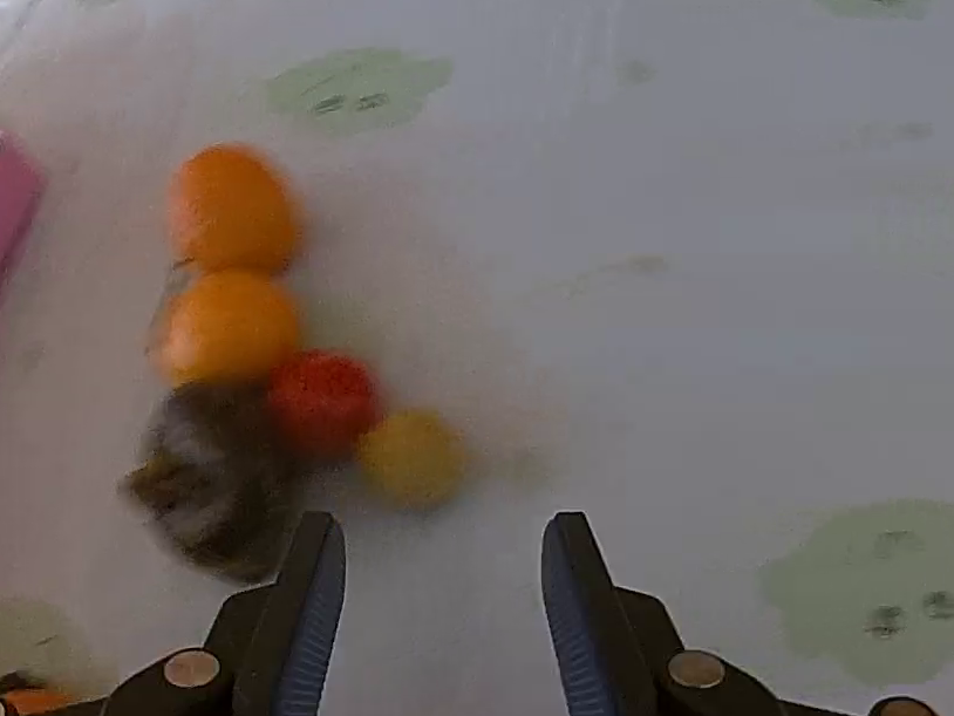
To tow the dark fruit @ (212, 478) closer to the centre of the photo, which side of it should the rope be tied to, right or left? Answer: right
If the yellow fruit @ (411, 457) tows the dark fruit @ (212, 478) behind it, which way is the pair heading in the image, right or left? Answer: right
